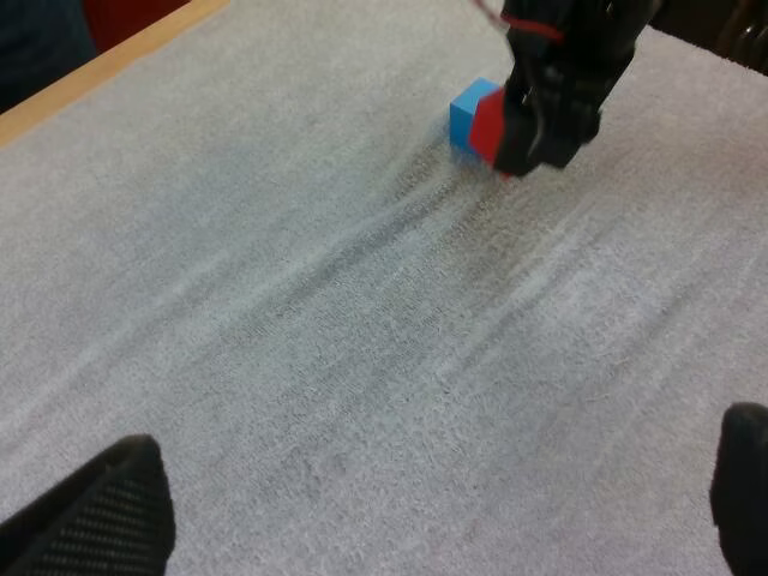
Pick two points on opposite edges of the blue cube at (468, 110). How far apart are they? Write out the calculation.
Real span ≈ 5.5 cm
Opposite edges: (456, 145), (481, 79)
Apparent span = √((481 − 456)² + (145 − 79)²) = 71 px
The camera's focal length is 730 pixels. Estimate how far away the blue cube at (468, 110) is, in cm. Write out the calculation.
Distance = focal length × real span / apparent span = 730 × 5.5 / 71 = 56.5 cm
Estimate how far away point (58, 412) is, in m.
0.477
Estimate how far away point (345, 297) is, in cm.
51.9
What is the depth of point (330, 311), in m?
0.513
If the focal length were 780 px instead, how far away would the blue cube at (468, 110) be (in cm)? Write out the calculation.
Distance = focal length × real span / apparent span = 780 × 5.5 / 71 = 60.4 cm
